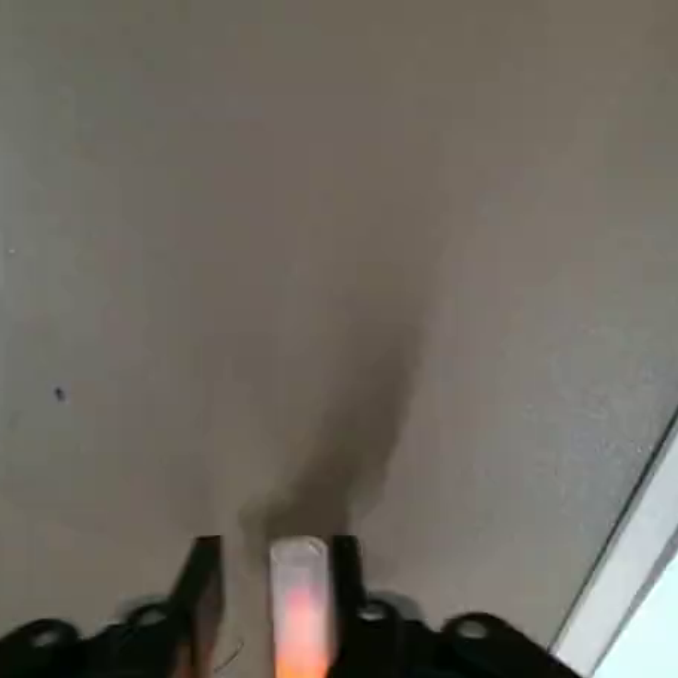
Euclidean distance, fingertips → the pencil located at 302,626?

About 27 mm

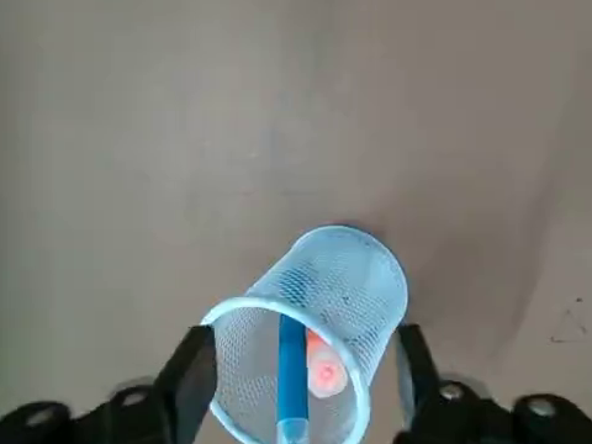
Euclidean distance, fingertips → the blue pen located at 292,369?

About 80 mm

